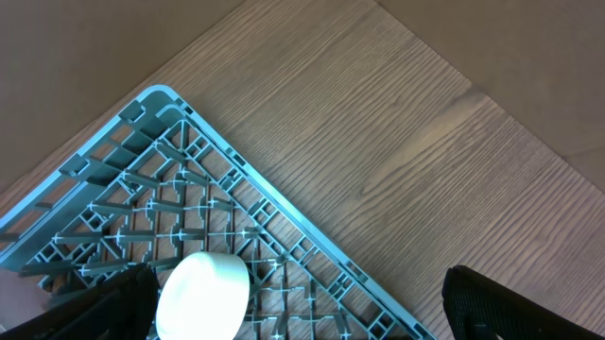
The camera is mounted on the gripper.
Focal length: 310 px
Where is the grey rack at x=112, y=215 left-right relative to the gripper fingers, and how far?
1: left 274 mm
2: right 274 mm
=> 1: left 274 mm
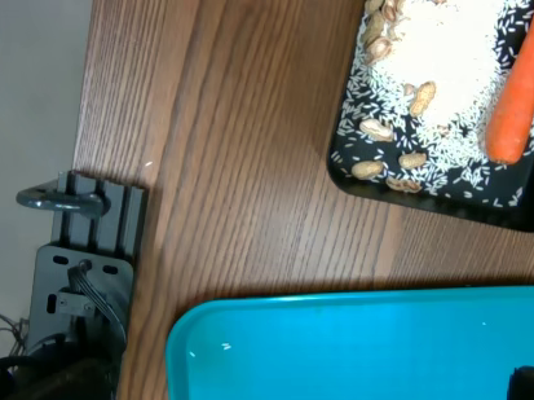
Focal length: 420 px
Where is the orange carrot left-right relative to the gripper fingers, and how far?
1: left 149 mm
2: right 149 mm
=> 2: right 149 mm
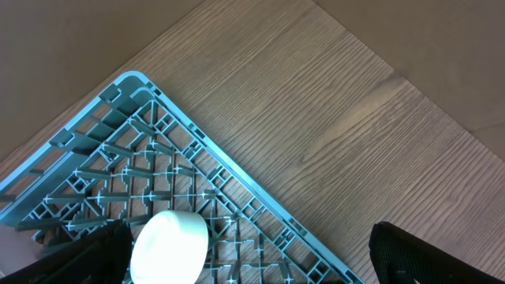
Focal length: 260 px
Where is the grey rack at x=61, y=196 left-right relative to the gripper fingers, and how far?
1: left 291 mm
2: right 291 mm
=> 1: left 291 mm
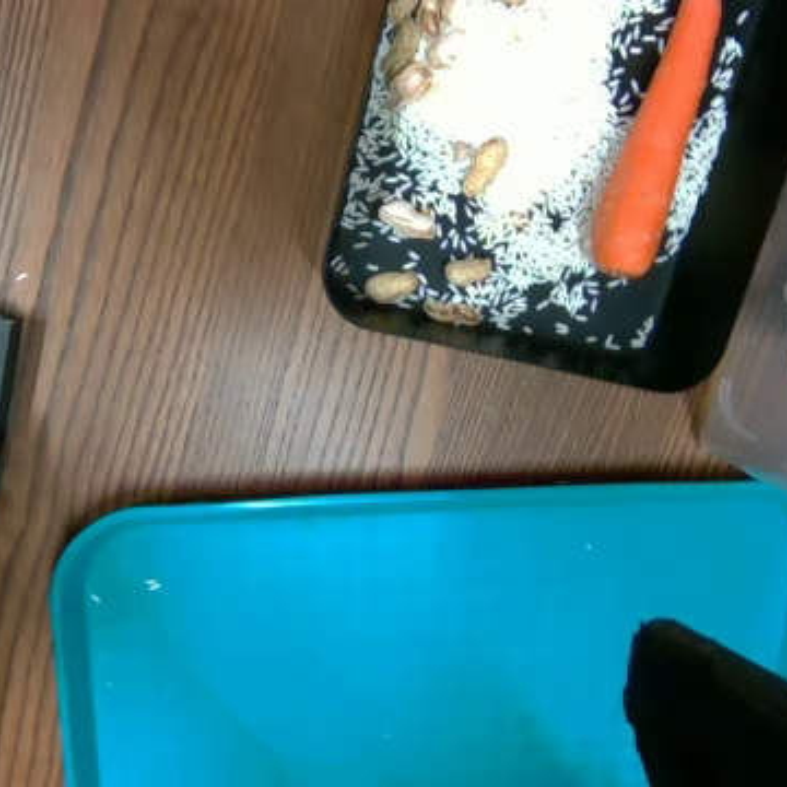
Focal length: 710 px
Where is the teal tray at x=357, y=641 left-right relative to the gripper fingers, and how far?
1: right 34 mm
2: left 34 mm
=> 1: right 34 mm
